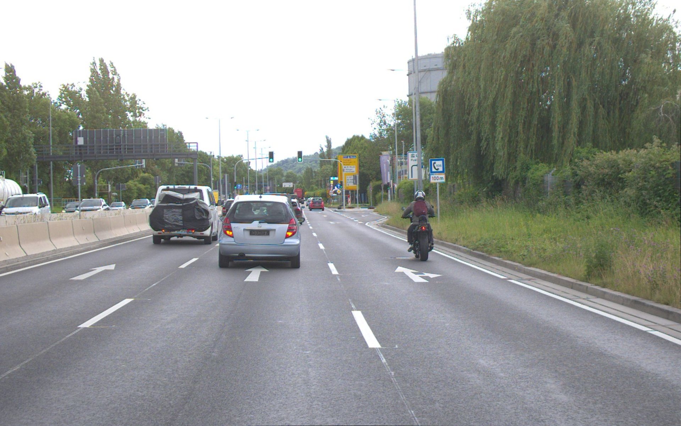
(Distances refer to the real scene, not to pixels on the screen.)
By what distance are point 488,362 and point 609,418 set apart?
3085 mm

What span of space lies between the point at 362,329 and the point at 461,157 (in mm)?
42608

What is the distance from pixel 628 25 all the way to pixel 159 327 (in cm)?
4312

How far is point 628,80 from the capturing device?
52.9 meters

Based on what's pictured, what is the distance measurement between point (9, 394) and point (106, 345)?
10.6 feet

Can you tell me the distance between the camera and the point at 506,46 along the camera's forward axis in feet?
169

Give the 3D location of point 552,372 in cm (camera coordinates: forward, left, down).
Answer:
(1081, -190, 144)

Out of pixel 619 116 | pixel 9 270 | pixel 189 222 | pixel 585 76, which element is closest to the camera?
pixel 9 270

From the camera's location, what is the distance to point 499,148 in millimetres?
55293

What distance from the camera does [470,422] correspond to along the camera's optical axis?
8.35 meters

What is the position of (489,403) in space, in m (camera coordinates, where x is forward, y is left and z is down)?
(9.15, -1.14, 1.45)

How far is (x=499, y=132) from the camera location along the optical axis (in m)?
51.7

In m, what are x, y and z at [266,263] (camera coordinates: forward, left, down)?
(25.15, 1.49, 1.13)

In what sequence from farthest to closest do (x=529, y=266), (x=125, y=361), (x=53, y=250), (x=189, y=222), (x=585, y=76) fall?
(x=585, y=76)
(x=189, y=222)
(x=53, y=250)
(x=529, y=266)
(x=125, y=361)

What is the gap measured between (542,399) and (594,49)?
44.4 m

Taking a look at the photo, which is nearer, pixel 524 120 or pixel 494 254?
pixel 494 254

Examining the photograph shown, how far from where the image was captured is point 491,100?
51247 millimetres

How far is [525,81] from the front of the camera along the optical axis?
2009 inches

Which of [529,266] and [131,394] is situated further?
[529,266]

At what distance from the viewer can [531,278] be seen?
968 inches

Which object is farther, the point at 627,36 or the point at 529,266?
the point at 627,36

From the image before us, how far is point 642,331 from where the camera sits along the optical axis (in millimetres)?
14185

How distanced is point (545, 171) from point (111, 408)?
137 feet
